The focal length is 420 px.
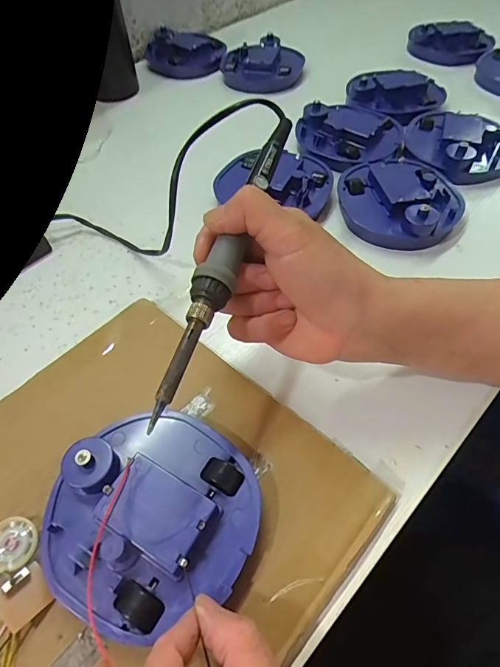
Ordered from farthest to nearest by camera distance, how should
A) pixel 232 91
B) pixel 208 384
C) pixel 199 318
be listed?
pixel 232 91, pixel 208 384, pixel 199 318

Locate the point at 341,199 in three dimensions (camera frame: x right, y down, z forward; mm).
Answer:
(84, -123, 384)

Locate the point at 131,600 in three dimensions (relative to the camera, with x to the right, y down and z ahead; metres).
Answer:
(-0.056, 0.126, 0.199)

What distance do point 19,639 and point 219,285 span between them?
197 millimetres

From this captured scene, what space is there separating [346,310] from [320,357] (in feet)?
0.111

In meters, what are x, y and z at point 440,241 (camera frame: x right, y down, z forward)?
(0.161, -0.078, 0.354)

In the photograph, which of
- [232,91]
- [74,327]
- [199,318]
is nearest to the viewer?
[199,318]

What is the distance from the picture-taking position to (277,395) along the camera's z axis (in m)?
0.283

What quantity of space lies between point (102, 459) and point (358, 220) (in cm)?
27.6

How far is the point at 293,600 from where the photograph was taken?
8.23 inches

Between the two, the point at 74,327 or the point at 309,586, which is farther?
the point at 74,327

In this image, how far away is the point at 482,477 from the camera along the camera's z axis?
0.635 metres

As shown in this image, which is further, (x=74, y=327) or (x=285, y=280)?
(x=74, y=327)

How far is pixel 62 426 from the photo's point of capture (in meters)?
0.264

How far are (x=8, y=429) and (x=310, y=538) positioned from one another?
0.194 meters

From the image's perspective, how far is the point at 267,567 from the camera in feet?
0.717

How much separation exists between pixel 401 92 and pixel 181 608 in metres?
0.524

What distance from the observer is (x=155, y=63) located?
0.562 meters

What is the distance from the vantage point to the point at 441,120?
1.457 ft

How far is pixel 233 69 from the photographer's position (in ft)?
1.731

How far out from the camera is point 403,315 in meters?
0.218

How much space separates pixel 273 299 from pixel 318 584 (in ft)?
0.491

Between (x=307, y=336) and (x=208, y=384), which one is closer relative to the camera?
(x=307, y=336)
